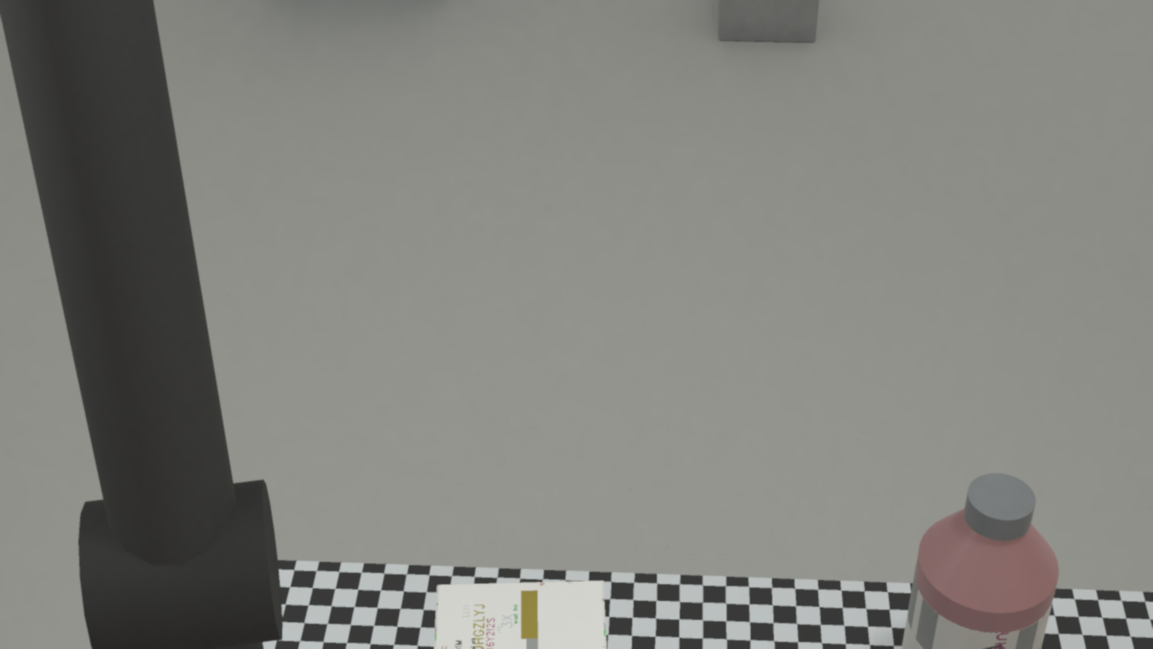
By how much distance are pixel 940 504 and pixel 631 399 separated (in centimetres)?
38.3

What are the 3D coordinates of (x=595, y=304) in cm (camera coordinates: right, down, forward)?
(2.5, -2.6, 216.3)

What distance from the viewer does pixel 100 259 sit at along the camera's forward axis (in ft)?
1.912

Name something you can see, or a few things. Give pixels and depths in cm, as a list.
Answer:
- bottle (983, 574): 76.4 cm

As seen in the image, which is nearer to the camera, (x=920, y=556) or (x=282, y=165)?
(x=920, y=556)

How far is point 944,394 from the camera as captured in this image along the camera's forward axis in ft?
6.639

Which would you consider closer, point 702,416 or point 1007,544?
point 1007,544

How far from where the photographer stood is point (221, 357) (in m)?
2.088

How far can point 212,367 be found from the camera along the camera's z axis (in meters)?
0.632

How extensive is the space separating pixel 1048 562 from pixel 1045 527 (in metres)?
1.121

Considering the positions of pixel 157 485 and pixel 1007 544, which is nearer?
pixel 157 485

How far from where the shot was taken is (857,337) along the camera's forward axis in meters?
2.108

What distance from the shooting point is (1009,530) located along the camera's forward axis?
755 millimetres

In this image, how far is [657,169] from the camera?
240.1 cm

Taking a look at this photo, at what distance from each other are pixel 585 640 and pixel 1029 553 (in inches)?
10.09

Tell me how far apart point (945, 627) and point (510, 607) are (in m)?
0.255

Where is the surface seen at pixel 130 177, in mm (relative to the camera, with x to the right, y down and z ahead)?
(-150, -49, 572)

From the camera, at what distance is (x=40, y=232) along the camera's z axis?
2295 millimetres
